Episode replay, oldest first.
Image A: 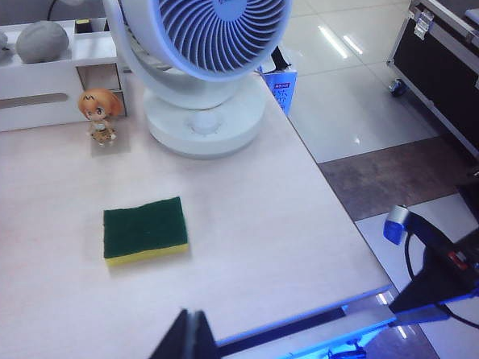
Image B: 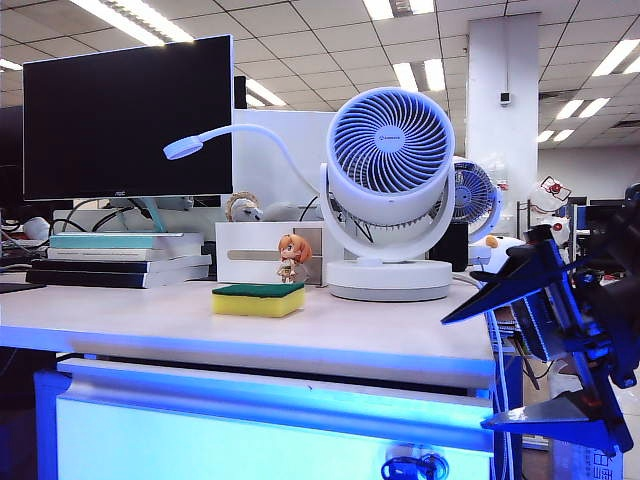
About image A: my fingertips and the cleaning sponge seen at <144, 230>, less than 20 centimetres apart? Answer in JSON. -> {"answer": false}
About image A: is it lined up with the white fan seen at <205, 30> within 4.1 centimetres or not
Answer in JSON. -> {"answer": true}
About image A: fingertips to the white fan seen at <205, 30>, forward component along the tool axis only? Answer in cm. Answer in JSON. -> {"answer_cm": 39.5}
